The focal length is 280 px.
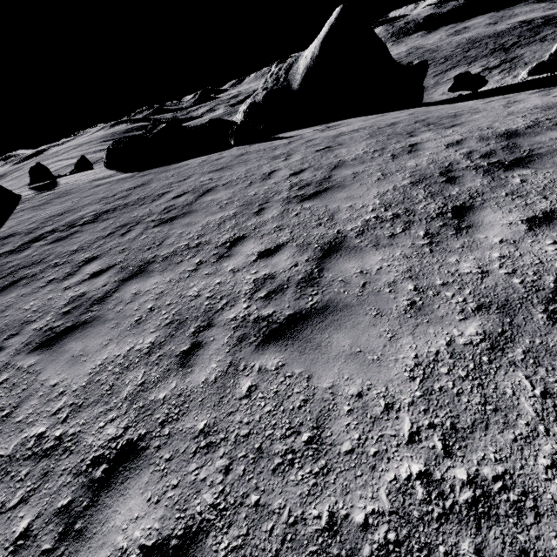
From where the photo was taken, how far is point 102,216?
32.5 ft

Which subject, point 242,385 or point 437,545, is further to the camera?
point 242,385

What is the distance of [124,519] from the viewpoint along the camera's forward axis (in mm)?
2393

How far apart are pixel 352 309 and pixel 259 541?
2410 mm

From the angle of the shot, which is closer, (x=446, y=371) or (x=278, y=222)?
(x=446, y=371)

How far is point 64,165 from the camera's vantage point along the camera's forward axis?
7631 centimetres

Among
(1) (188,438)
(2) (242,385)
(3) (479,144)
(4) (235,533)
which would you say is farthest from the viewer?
(3) (479,144)

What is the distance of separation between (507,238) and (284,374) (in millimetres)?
3578

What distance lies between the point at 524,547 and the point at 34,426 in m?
4.83

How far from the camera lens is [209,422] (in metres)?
2.87

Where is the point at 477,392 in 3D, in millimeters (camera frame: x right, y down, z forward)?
(1739, 993, 2436)

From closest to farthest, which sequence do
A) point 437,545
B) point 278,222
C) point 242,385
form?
point 437,545 < point 242,385 < point 278,222

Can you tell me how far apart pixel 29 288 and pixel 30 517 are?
5861 millimetres

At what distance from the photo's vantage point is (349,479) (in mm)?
2193

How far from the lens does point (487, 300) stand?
123 inches

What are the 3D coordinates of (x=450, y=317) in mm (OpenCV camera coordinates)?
(1906, 429, 3088)

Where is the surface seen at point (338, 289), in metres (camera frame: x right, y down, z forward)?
(0.85, 0.15, 3.90)

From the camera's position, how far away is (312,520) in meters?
2.06

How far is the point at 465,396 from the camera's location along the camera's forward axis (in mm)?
2434

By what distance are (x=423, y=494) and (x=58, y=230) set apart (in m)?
12.3

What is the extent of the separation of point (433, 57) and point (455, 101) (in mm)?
52113

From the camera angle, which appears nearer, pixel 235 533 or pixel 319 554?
pixel 319 554

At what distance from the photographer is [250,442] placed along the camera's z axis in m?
2.61
